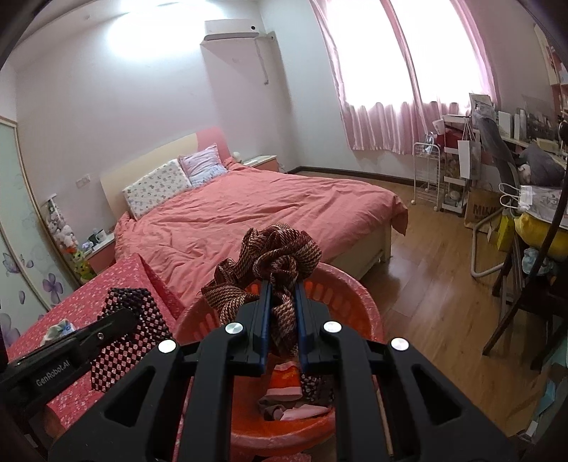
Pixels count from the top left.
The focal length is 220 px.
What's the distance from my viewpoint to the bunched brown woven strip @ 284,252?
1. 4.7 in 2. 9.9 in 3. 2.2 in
1. 4.7 in
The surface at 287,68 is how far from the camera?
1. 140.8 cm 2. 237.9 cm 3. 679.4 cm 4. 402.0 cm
2. 237.9 cm
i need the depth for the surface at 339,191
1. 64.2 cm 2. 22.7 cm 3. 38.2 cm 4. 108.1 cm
4. 108.1 cm
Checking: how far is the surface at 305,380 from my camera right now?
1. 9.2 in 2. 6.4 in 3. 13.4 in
3. 13.4 in
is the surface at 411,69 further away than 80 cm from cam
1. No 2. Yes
2. Yes
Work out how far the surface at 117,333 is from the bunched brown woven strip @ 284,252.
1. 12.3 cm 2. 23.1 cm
1. 12.3 cm
